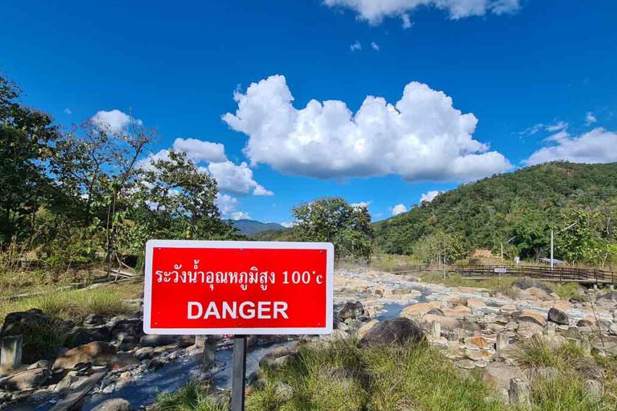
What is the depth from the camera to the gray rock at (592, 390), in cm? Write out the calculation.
Edge pixels: (594, 379), (594, 401)
Physical size parallel to the image plane ≈ 20.8 cm
Apparent size = 401 - 379 = 22 px
Focal length ≈ 320 px
Depth = focal length * physical size / apparent size = 320 * 20.8 / 22 = 302.5 cm
